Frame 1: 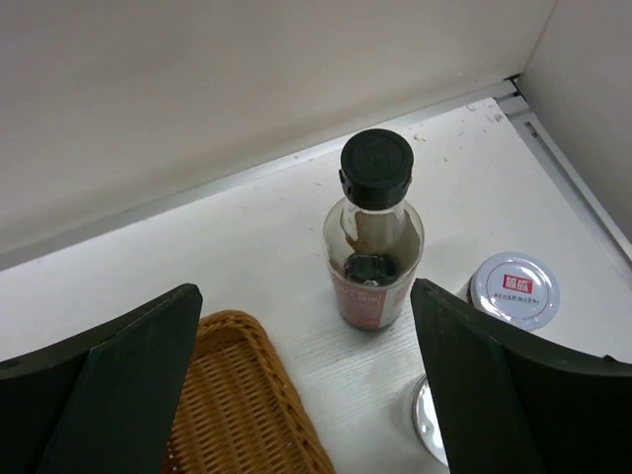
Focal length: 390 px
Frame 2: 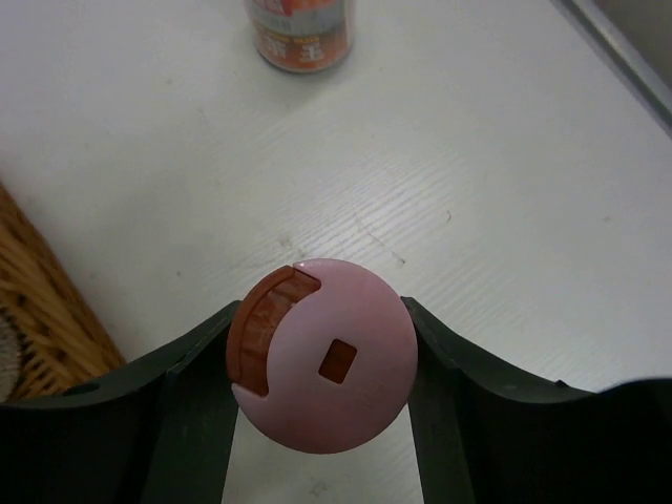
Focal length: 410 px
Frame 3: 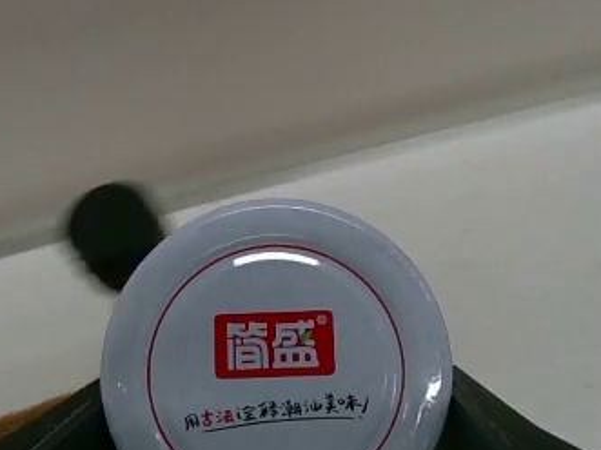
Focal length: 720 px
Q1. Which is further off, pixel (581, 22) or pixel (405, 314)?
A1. Pixel (581, 22)

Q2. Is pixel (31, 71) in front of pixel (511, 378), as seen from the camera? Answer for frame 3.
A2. No

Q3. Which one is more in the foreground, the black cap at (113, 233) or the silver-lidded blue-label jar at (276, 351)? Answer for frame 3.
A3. The silver-lidded blue-label jar

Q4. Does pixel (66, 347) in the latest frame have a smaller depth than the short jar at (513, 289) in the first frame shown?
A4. No

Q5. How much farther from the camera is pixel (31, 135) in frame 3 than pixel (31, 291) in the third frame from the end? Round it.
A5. 10 cm

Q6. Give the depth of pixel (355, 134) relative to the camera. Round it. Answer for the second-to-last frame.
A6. Roughly 24 cm

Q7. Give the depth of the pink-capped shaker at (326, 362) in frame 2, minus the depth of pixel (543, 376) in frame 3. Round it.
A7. -33 cm

